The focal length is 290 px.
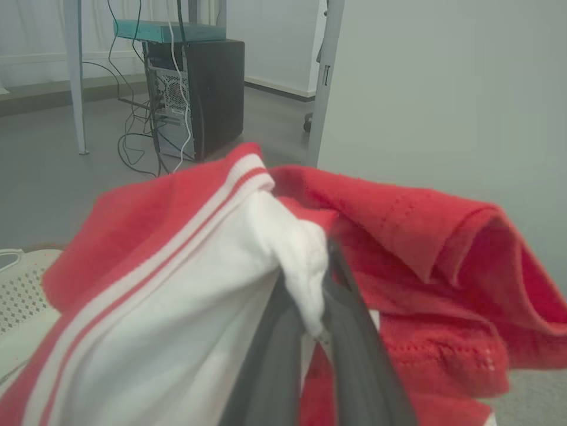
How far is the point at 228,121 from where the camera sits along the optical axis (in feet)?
4.922

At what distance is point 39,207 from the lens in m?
1.044

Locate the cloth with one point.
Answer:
(414, 248)

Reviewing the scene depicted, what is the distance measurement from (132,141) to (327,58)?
126.4 centimetres

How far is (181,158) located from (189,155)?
3.8 centimetres

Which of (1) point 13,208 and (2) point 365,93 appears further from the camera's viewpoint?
(1) point 13,208

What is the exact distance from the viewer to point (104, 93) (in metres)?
2.060

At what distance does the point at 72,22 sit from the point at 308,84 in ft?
5.742

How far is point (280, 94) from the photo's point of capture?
265.0cm

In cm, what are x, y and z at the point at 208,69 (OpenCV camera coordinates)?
(-29.5, -56.9, 121.5)

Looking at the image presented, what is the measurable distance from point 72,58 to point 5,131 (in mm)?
745

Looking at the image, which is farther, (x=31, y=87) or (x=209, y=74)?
(x=31, y=87)

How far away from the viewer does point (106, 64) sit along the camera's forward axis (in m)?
2.081

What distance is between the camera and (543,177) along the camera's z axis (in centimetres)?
42.1

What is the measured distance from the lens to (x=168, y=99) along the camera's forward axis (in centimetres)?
119.7

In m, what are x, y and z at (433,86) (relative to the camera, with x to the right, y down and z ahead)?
(0.249, -0.212, 0.461)

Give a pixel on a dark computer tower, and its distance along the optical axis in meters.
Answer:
(202,89), 1.218 meters

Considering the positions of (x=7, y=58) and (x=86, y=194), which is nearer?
(x=86, y=194)

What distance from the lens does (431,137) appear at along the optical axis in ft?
1.619
